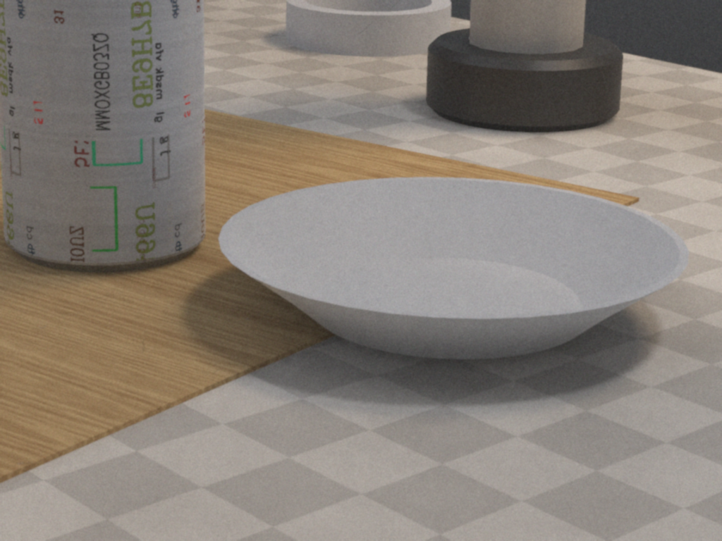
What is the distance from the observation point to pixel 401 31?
3.305 ft

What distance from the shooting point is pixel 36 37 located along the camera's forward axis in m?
0.60

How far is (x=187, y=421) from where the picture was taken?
504 millimetres

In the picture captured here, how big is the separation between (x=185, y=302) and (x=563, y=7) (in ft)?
1.07

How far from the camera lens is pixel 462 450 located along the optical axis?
1.603ft

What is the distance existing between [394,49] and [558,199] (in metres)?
0.38

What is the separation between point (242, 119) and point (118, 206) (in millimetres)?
243

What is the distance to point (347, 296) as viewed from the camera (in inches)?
23.34

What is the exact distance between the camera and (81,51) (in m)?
0.59

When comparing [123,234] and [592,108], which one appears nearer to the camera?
[123,234]

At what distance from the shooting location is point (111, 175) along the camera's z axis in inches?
23.97

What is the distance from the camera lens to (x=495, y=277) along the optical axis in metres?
0.61

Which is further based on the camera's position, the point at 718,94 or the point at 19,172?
the point at 718,94

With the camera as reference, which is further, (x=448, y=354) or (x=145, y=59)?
(x=145, y=59)

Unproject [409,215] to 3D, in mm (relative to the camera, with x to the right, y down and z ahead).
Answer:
(18, -20, 647)

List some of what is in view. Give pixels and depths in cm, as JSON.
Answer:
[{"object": "plate", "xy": [453, 262], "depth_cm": 63.0}]

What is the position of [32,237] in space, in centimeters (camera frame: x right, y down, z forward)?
(-11.7, -1.2, 62.2)

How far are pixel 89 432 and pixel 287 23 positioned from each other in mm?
584
